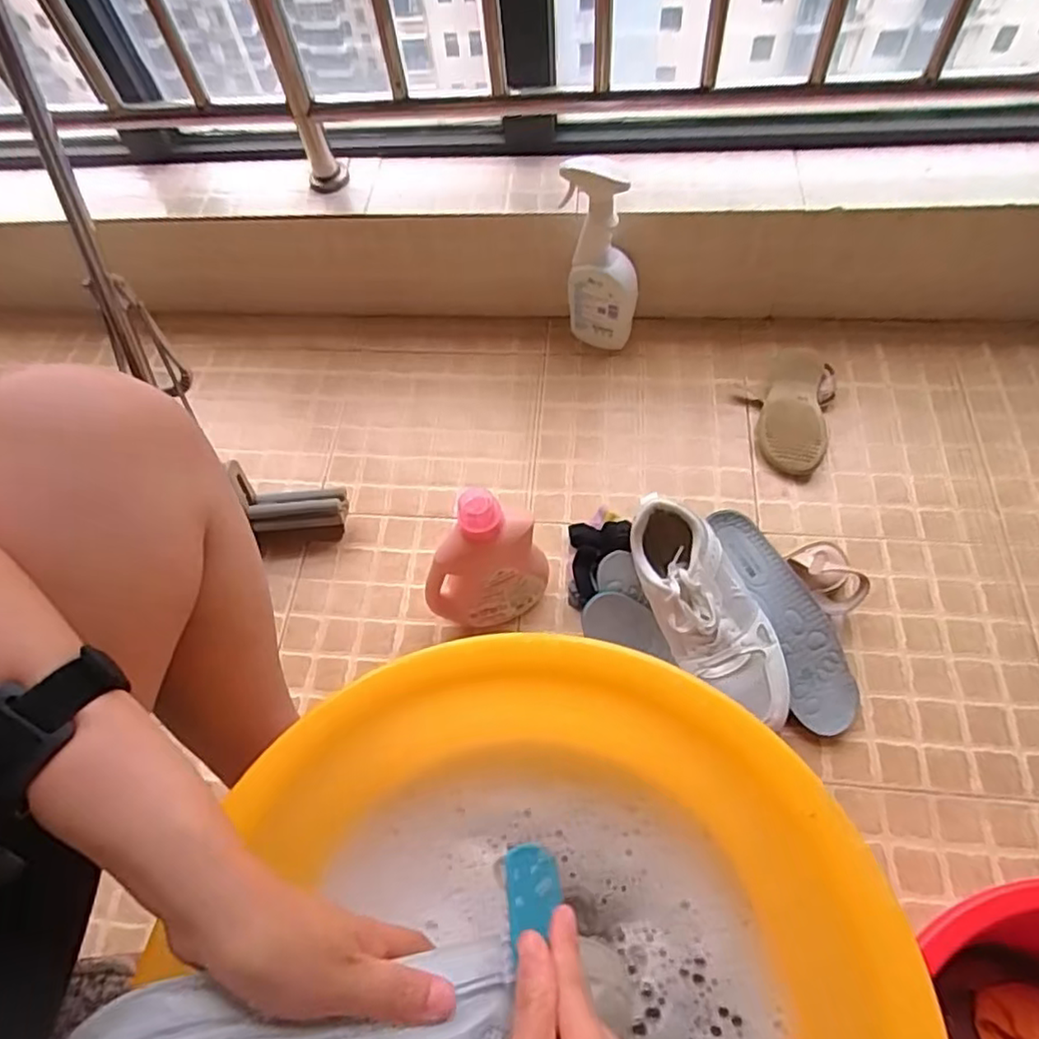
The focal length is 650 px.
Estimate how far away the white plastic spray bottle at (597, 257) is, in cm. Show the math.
Endpoints: (594, 159), (607, 350)
Physical size ≈ 26.5 cm
Apparent size = √((607 − 594)² + (350 − 159)²) = 191 px
Distance = focal length × physical size / apparent size = 650 × 26.5 / 191 = 90.2 cm
